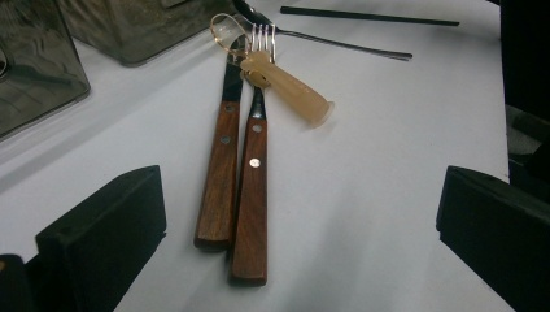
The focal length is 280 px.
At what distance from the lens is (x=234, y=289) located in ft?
0.40

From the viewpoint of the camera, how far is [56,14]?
0.14 m

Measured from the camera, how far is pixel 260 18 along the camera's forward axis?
26.1 cm

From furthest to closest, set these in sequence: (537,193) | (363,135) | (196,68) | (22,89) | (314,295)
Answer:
(537,193) > (196,68) > (363,135) > (22,89) > (314,295)

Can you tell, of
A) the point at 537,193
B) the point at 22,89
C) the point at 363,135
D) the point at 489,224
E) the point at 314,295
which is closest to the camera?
the point at 489,224

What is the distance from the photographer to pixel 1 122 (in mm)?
146

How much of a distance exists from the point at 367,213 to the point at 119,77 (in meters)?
0.19

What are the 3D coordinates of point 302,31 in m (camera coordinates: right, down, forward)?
(0.028, -0.127, 0.287)

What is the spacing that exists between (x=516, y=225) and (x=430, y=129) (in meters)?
0.17

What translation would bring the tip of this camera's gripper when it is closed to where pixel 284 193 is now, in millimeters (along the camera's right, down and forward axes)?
(-4, 13, 43)

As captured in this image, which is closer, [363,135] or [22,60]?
[22,60]

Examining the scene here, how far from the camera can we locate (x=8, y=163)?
0.14 meters

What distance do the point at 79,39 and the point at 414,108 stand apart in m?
0.27

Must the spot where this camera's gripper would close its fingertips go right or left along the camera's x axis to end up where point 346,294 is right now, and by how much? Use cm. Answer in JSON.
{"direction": "right", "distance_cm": 2.3}

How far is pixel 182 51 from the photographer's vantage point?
229mm

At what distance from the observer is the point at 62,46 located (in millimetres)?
154

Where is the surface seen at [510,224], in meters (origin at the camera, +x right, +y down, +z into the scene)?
(0.053, 0.015, 0.063)

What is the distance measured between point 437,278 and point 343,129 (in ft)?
0.35

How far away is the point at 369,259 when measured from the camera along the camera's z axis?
0.457 ft

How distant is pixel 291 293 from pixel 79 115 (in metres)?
0.16

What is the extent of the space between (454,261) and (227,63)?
199 mm

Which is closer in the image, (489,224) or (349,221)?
(489,224)

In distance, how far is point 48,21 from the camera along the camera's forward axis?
14.2 centimetres

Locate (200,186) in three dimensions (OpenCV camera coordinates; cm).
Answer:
(-4.0, 1.6, 15.1)

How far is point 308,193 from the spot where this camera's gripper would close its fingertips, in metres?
0.05

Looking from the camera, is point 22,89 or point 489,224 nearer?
point 489,224

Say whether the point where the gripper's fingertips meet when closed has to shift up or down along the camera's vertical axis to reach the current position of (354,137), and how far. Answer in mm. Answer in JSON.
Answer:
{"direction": "up", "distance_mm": 21}
